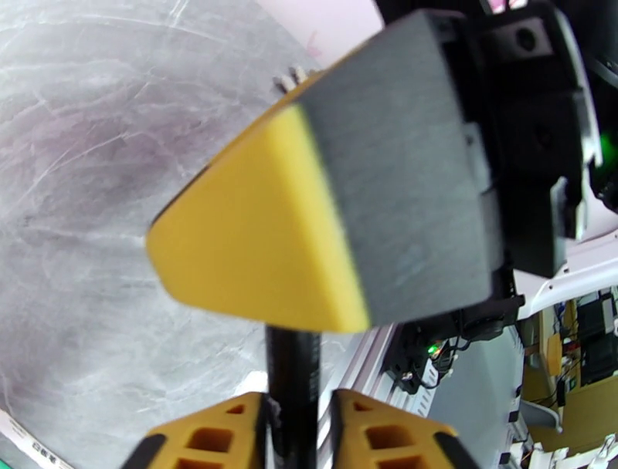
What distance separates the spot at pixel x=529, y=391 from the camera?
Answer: 161.8 centimetres.
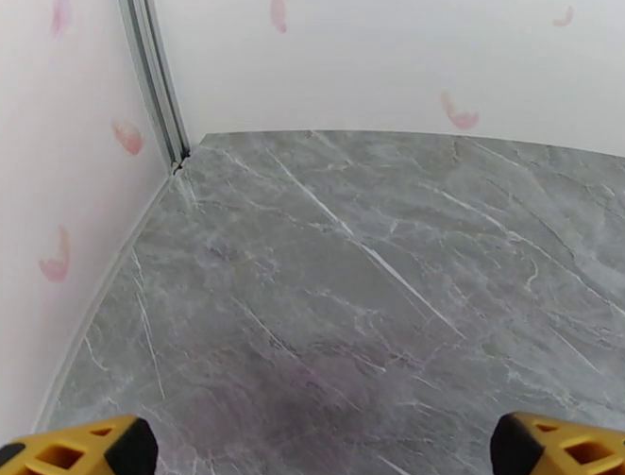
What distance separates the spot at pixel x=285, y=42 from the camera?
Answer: 44.9 centimetres.
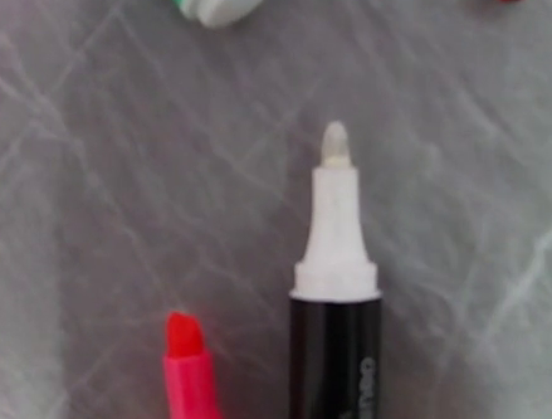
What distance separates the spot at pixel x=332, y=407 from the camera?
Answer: 7.5 centimetres.
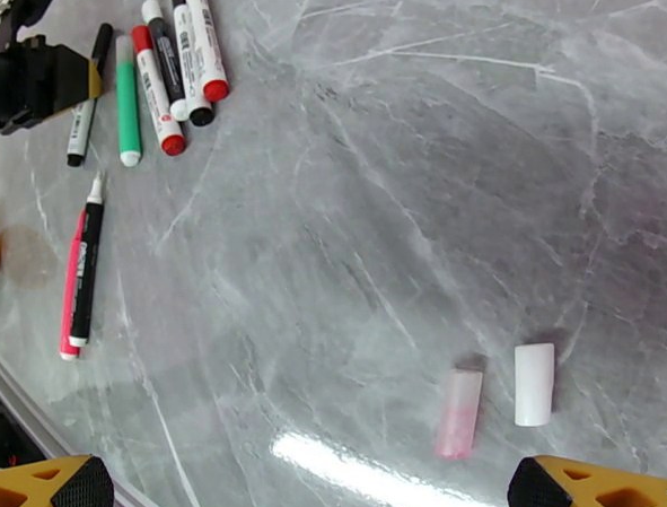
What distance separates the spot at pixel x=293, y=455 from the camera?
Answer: 22.9 centimetres.
